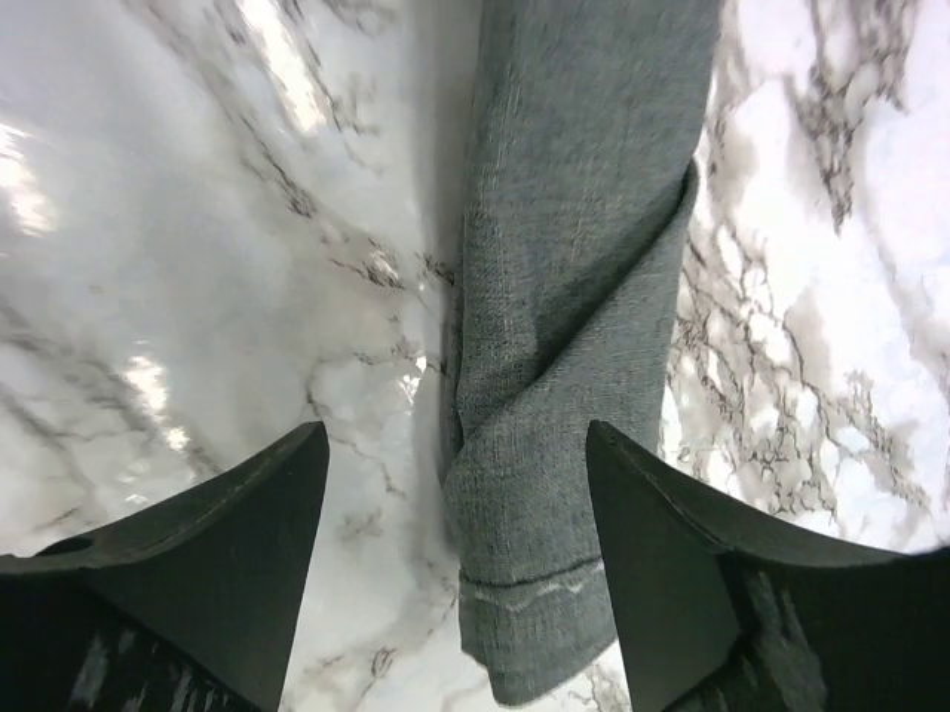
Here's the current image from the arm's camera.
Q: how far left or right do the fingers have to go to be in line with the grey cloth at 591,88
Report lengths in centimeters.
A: Maybe 3.7 cm to the right.
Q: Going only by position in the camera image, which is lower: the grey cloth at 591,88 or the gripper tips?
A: In the camera image, the gripper tips appear lower than the grey cloth at 591,88.
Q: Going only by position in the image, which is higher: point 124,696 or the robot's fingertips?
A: In the image, the robot's fingertips appear higher than point 124,696.
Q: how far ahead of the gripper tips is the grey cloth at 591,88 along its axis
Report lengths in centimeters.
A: Looks like 7.4 cm.
